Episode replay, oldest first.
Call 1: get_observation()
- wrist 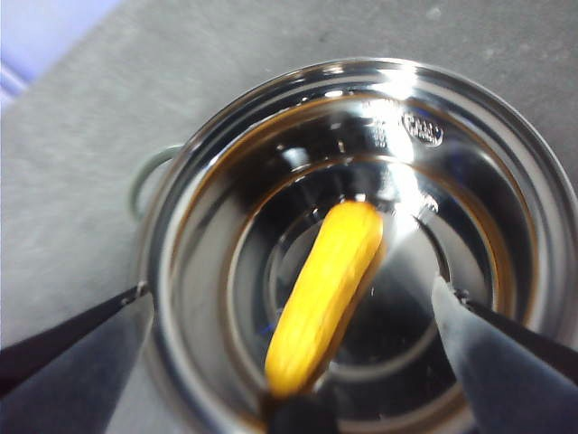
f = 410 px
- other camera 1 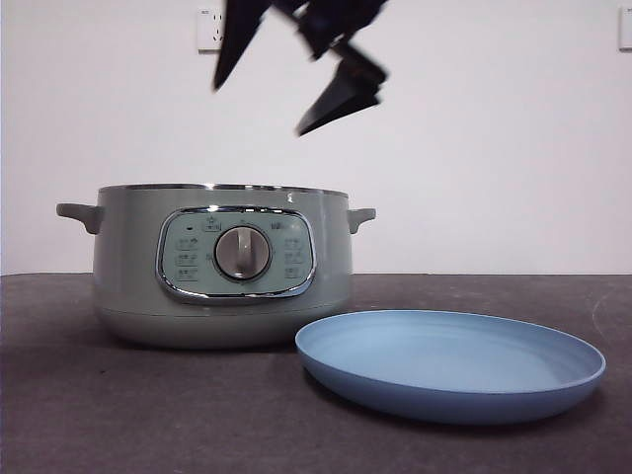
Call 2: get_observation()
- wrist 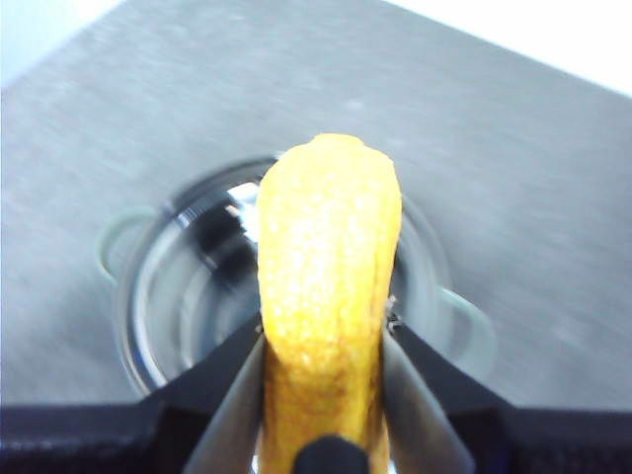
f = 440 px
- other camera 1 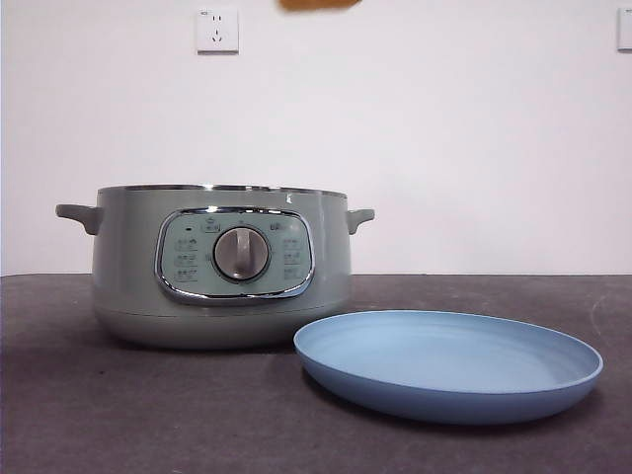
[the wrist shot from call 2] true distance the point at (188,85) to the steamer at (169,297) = 15 in
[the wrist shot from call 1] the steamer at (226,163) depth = 11 in
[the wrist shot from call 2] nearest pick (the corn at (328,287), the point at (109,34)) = the corn at (328,287)
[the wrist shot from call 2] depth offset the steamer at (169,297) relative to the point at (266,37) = -12 in
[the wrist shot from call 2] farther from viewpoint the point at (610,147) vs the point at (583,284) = the point at (610,147)
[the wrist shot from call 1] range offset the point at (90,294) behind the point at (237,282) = 4 in
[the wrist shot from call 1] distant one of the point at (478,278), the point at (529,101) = the point at (529,101)
